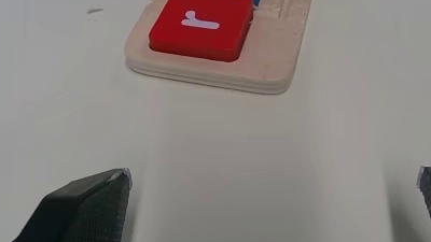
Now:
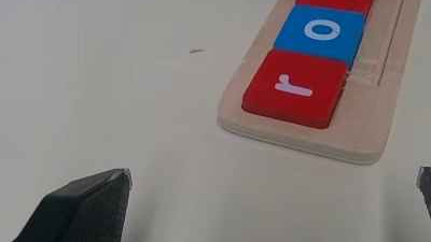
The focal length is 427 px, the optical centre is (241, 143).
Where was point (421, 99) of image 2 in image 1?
[328, 30]
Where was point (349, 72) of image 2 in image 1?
[256, 7]
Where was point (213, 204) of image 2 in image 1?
[123, 144]
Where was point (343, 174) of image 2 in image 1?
[253, 104]
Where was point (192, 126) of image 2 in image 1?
[98, 70]
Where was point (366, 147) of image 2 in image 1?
[274, 76]
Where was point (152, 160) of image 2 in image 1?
[57, 107]
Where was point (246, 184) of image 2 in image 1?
[156, 121]
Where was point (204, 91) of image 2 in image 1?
[110, 36]
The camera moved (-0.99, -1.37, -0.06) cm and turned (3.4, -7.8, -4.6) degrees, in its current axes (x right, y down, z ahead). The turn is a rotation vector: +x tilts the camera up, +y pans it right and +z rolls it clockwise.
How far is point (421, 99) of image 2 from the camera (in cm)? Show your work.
Same point in image 1: (328, 30)
Lens distortion: small
Corrected for the turn = (328, 30) rotated by (-3.4, 7.8, 4.6) degrees = (397, 63)
Shift in y = 63 − 99 = -36 px
Pixels from centre = 63 − 143 = -80 px
Depth = (focal length × move down − pixels from centre × move ahead) ÷ shift = (427 × (-1.37) − (-80) × (-0.06)) ÷ (-36) = (-584.99 − 4.8) ÷ (-36) = -589.79 ÷ (-36) = 16.4 cm
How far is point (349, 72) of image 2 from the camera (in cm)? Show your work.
Same point in image 1: (256, 7)
Lens distortion: small
Corrected for the turn = (256, 7) rotated by (-3.4, 7.8, 4.6) degrees = (324, 36)
Shift in y = 36 − 72 = -36 px
Pixels from centre = 36 − 143 = -107 px
Depth = (focal length × move down − pixels from centre × move ahead) ÷ shift = (427 × (-1.37) − (-107) × (-0.06)) ÷ (-36) = (-584.99 − 6.42) ÷ (-36) = -591.41 ÷ (-36) = 16.4 cm
